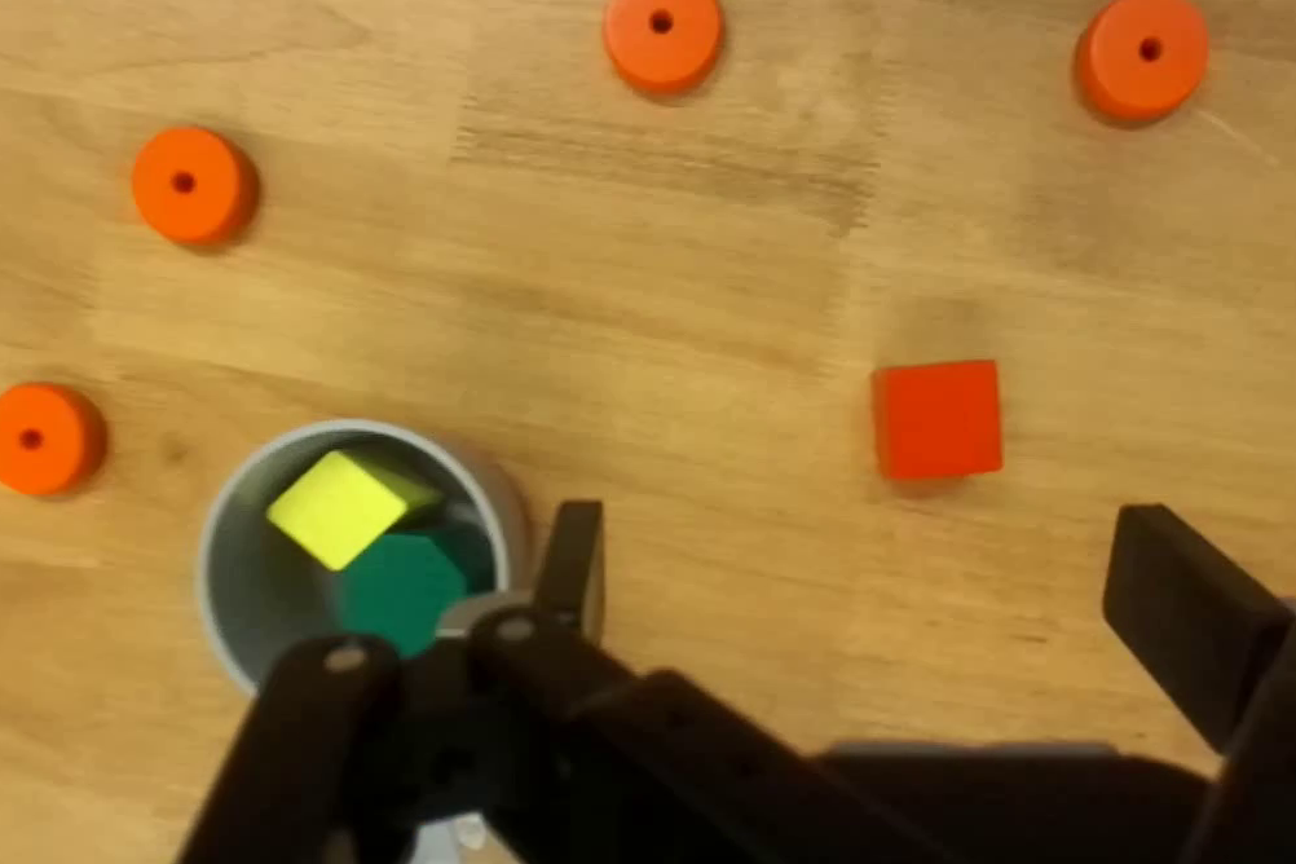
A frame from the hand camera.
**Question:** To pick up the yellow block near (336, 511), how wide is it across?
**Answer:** about 3.4 cm

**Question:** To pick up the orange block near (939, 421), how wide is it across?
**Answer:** about 3.6 cm

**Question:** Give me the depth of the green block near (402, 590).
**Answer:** about 27.2 cm

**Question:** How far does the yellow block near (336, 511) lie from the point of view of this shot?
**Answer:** about 27.4 cm

